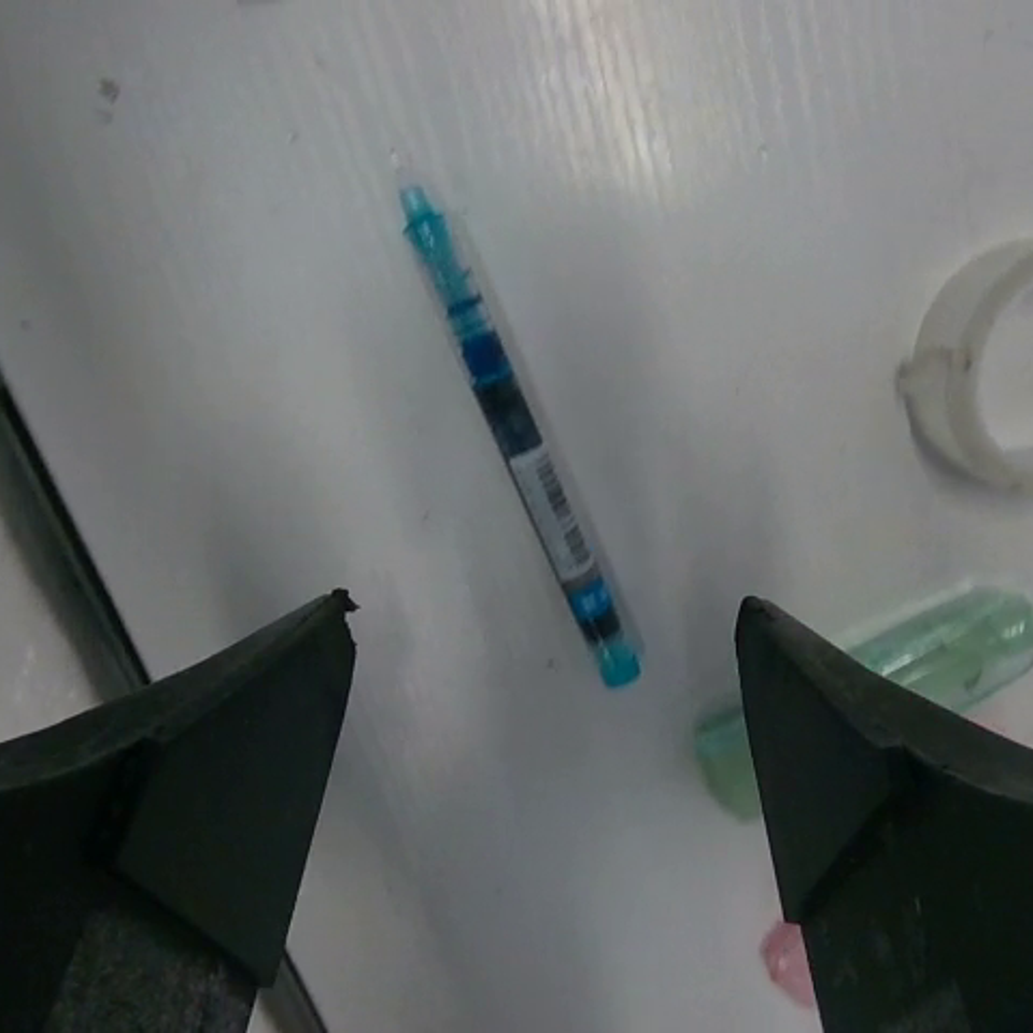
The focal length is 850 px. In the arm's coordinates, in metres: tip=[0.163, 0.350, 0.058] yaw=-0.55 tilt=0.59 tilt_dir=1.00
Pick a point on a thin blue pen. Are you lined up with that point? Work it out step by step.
Thin blue pen: at (496, 386)
Where the gripper would land: (545, 555)
Offset right in the picture ≈ -0.010 m
Offset up in the picture ≈ 0.036 m
Picture right, in the arm's axes = (cos(yaw), sin(yaw)) = (cos(-0.55), sin(-0.55)) = (0.853, -0.523)
Picture up, in the arm's axes = (-sin(yaw), cos(yaw)) = (0.523, 0.853)
Move = offset right * picture right + offset up * picture up = -0.010 * (0.853, -0.523) + 0.036 * (0.523, 0.853) = (0.010, 0.036) m
New position = tip + move = (0.163, 0.350) + (0.010, 0.036) = (0.173, 0.386) m
Length of the move = sqrt(0.010^2 + 0.036^2) = 0.037 m
Lined up (within 0.02 m)? 0.037 >= 0.02, so no
